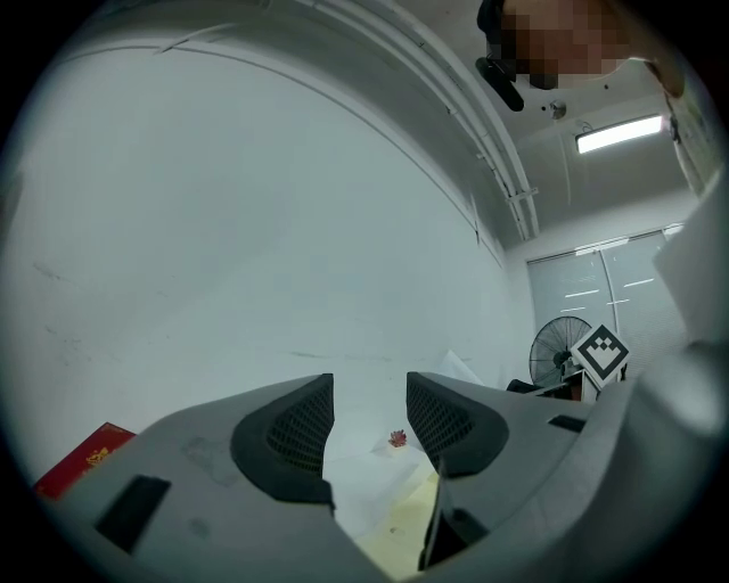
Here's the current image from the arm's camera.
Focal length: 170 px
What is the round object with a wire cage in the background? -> An electric fan
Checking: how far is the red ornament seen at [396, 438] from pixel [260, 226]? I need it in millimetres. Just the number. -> 698
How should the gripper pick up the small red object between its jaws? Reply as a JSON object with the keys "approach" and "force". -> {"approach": "centre the open jaws around it and close slowly", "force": "gentle"}
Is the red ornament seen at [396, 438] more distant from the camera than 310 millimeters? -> yes
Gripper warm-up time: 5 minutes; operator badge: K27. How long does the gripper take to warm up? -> 5 minutes
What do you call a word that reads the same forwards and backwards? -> A palindrome
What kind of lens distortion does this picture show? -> Strong fisheye curving with dark corners
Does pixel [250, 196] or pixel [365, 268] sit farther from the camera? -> pixel [365, 268]
